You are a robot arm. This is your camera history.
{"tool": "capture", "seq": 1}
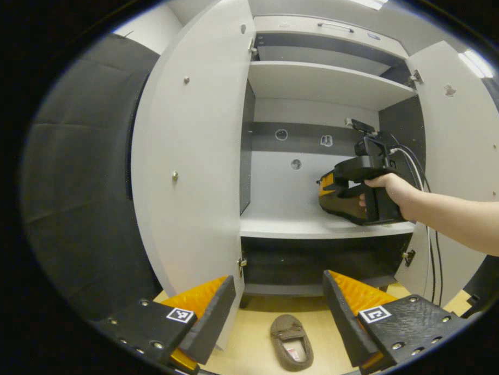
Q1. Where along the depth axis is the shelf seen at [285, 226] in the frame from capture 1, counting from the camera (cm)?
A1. From the lens, the shelf seen at [285, 226] in the frame from capture 1 is about 39.4 cm away.

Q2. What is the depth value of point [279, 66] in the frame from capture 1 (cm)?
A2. Point [279, 66] in the frame from capture 1 lies at roughly 32.3 cm from the camera.

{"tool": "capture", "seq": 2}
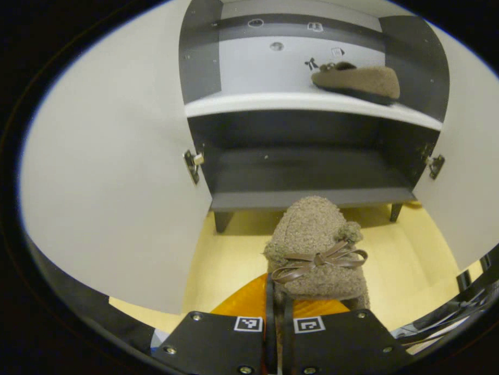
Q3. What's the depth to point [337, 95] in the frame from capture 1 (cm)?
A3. In camera coordinates, point [337, 95] in the frame from capture 1 has a depth of 43.4 cm.

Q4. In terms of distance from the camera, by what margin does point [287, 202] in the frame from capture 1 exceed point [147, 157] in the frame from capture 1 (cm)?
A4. Along the optical axis, point [287, 202] in the frame from capture 1 is offset behind point [147, 157] in the frame from capture 1 by 46.0 cm.

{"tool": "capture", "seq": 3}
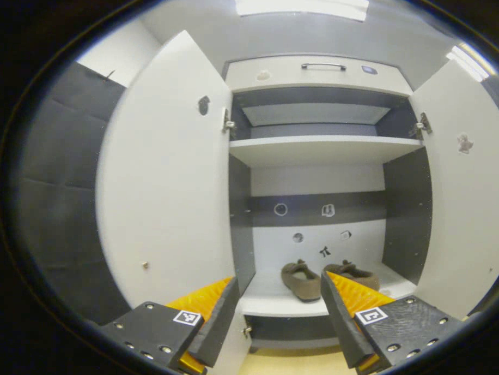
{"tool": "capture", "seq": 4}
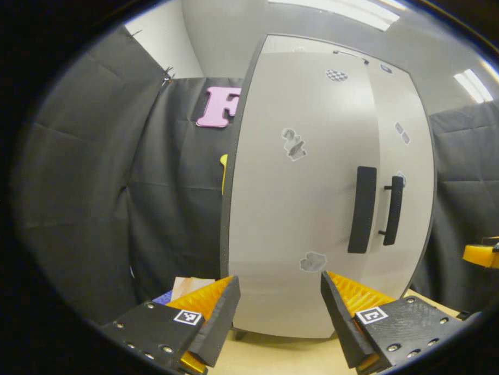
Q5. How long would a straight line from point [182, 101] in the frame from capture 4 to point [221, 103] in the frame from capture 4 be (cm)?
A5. Measured in 3D, the distance from point [182, 101] in the frame from capture 4 to point [221, 103] in the frame from capture 4 is 26.0 cm.

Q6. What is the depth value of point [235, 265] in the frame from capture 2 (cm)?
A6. Seen from the camera, point [235, 265] in the frame from capture 2 lies at a depth of 25.0 cm.

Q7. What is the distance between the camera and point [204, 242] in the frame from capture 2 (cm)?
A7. The camera sees point [204, 242] in the frame from capture 2 at a depth of 29.5 cm.

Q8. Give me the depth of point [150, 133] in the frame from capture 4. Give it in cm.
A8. Relative to the camera, point [150, 133] in the frame from capture 4 sits at a depth of 89.3 cm.

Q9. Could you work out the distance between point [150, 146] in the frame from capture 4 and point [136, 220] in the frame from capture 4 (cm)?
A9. As the crow flies, point [150, 146] in the frame from capture 4 to point [136, 220] in the frame from capture 4 is 47.7 cm.

